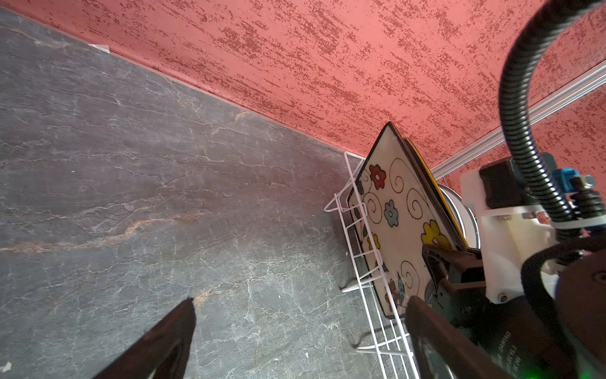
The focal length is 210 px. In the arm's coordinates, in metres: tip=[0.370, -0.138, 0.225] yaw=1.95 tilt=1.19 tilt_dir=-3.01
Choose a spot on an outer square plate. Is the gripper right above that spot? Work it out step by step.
Outer square plate: pixel (393, 210)
Spot straight below the gripper: (196, 343)
Gap right in the picture ≈ 0.195 m
Gap up in the picture ≈ 0.144 m
Picture right, in the arm's axes = (cos(yaw), sin(yaw)) = (cos(1.95), sin(1.95)) = (-0.370, 0.929)
Picture up, in the arm's axes = (-sin(yaw), cos(yaw)) = (-0.929, -0.370)
Move = gap right · picture right + gap up · picture up = 0.195 · (-0.370, 0.929) + 0.144 · (-0.929, -0.370) = (-0.206, 0.128) m
New position = tip + move = (0.370, -0.138) + (-0.206, 0.128) = (0.164, -0.010) m
Length of the move = √((-0.206)² + 0.128²) = 0.243 m
Lined up (within 0.02 m)? 0.243 ≥ 0.02, so no
